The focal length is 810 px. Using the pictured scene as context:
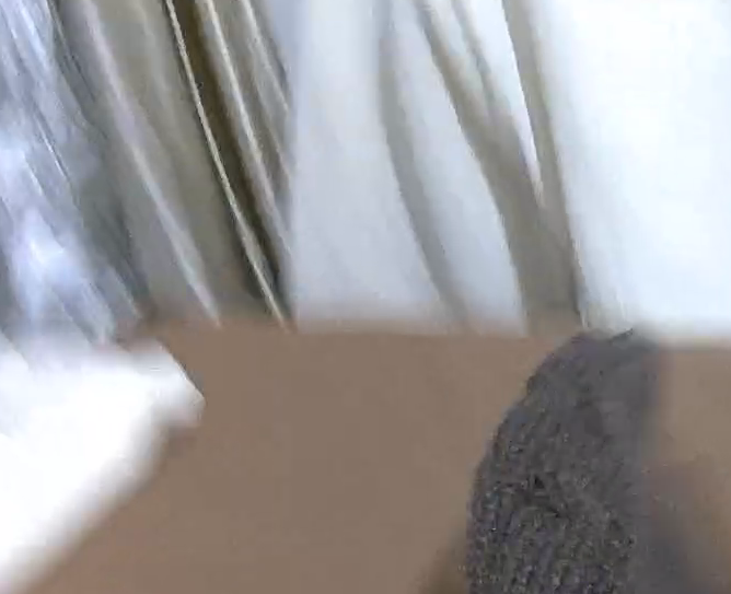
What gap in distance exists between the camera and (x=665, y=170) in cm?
59.7

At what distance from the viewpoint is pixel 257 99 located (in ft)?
4.047

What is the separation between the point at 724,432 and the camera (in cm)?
35.5

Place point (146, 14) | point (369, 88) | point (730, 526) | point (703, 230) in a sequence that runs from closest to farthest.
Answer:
point (730, 526) → point (703, 230) → point (369, 88) → point (146, 14)

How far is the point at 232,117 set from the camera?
4.041 feet

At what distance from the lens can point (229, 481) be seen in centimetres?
44.9

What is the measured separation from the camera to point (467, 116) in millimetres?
738

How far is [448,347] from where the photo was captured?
0.522 m

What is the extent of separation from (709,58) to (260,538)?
471 millimetres

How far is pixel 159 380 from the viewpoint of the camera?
544 mm

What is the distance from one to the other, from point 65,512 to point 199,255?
790 mm

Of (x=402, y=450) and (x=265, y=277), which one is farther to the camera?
(x=265, y=277)

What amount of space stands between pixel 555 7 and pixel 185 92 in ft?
2.454

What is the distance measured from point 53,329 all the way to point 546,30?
0.821 m

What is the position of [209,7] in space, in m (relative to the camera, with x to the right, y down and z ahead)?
(-0.254, -0.449, 1.185)

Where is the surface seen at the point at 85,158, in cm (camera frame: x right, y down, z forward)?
(-42.8, -22.0, 117.2)

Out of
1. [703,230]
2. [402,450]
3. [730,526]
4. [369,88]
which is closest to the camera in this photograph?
[730,526]

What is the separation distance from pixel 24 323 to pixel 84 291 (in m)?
0.105

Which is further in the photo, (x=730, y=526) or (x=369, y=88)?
(x=369, y=88)

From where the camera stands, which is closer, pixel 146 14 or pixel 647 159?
pixel 647 159

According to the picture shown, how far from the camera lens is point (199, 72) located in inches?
48.12

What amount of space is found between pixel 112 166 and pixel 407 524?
973mm

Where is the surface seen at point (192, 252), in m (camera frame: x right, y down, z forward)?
(-0.265, -0.073, 1.218)
